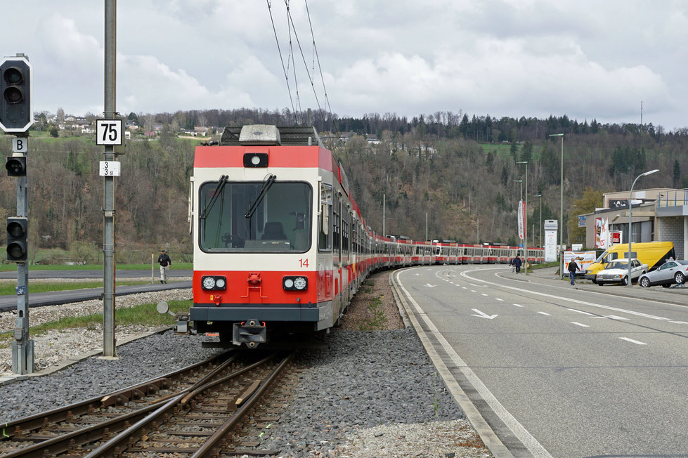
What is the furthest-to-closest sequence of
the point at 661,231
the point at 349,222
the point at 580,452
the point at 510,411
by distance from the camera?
the point at 661,231 > the point at 349,222 > the point at 510,411 > the point at 580,452

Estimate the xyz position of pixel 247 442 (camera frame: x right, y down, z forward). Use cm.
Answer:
(-92, 204, 700)

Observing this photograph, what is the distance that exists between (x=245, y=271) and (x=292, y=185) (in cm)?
153

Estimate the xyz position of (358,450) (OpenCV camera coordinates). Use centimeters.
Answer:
(13, 200, 662)

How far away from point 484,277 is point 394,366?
42.7 meters

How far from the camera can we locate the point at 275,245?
37.3ft

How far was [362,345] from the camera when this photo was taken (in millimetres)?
14381

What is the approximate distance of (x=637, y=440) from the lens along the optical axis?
7.00 meters

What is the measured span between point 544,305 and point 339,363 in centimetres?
1458

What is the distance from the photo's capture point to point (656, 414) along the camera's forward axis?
807 cm

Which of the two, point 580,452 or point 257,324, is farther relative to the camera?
point 257,324

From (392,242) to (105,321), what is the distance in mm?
53207

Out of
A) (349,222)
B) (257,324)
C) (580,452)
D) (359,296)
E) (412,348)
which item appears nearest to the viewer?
(580,452)

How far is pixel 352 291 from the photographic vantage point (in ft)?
65.2

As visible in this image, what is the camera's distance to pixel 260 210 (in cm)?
1146

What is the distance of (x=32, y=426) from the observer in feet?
23.5

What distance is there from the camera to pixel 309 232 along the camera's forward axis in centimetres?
1143

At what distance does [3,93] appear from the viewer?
424 inches

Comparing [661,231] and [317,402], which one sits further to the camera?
[661,231]

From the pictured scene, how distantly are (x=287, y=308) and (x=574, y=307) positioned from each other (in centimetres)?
1566

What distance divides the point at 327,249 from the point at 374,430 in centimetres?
517

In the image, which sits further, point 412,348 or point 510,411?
point 412,348

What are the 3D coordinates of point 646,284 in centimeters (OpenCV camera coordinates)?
(1670, 306, 4146)
